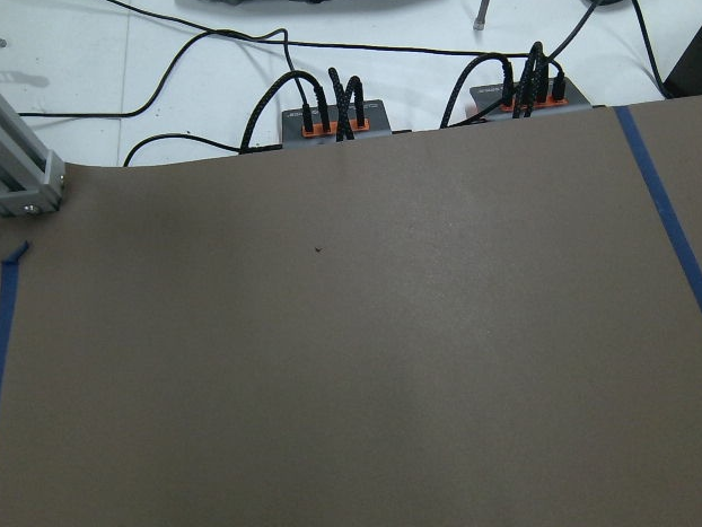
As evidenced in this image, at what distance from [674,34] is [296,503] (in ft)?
1.865

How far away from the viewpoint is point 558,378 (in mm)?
279

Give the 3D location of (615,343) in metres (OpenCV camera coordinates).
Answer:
(0.146, 0.044, 0.286)

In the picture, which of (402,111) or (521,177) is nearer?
(521,177)

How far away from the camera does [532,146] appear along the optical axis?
34.6 cm

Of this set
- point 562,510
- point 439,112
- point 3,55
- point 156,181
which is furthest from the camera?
point 3,55

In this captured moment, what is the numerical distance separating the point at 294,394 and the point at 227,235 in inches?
4.25

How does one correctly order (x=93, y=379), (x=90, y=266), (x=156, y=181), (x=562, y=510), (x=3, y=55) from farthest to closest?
(x=3, y=55)
(x=156, y=181)
(x=90, y=266)
(x=93, y=379)
(x=562, y=510)

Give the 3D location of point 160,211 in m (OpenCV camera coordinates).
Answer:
(-0.121, -0.033, 0.332)

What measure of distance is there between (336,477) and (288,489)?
25 millimetres

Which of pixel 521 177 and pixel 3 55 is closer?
pixel 521 177

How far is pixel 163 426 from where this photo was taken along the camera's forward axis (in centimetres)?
27.4

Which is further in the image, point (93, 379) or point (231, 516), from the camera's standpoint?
point (93, 379)

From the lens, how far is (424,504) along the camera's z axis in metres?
0.254

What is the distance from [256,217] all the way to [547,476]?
8.60 inches

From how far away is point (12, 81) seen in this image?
1.749 feet

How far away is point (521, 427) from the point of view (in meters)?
0.269

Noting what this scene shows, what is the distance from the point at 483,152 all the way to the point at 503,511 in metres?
0.215

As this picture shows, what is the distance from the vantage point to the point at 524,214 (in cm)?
32.3

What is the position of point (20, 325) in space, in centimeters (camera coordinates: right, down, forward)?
(-19.0, 3.6, 30.1)

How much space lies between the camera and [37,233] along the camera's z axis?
0.326m

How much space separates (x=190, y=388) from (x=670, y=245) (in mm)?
291

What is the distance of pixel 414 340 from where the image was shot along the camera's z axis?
291mm
